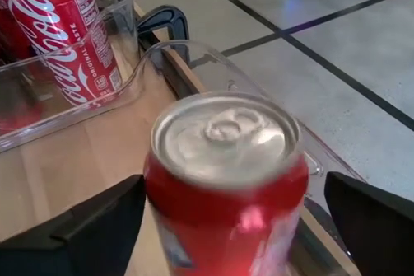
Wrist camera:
How far off are the gripper fingertips from the red soda can near (x=226, y=136) in centimeters? Round it. Tell me briefly.
Measured from the fingertips, the red soda can near (x=226, y=136) is 3 cm away.
